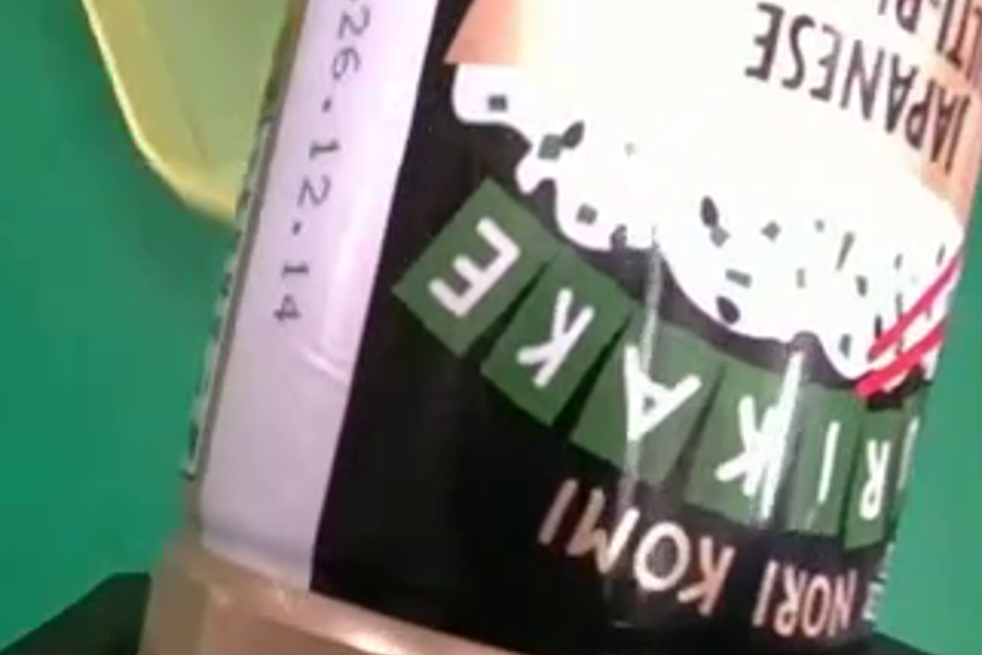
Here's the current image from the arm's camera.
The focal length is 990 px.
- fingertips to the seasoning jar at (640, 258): 2.2 in
